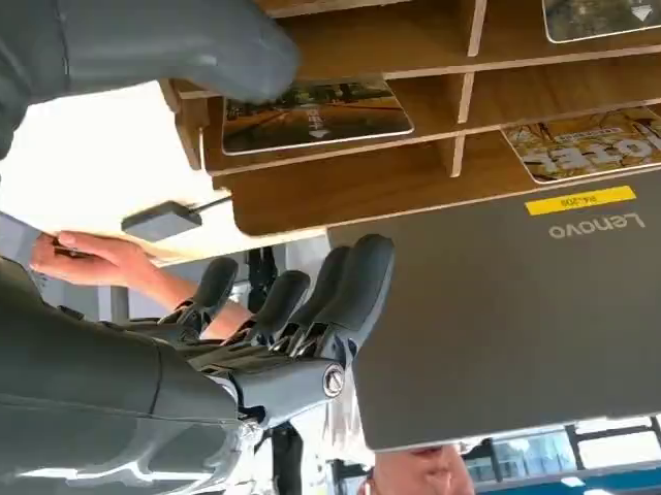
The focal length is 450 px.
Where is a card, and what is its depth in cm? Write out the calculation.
Position in the image: (347, 110)
Endpoints: (223, 124), (398, 103)
Size in pixels = sqrt((398 - 223)**2 + (124 - 103)**2) = 176 px
Actual size ~ 5.4 cm
Distance = focal length * actual size / size in pixels = 450 * 5.4 / 176 = 13.8 cm
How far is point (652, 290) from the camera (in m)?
0.271
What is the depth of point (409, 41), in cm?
15.4
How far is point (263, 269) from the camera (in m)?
2.332
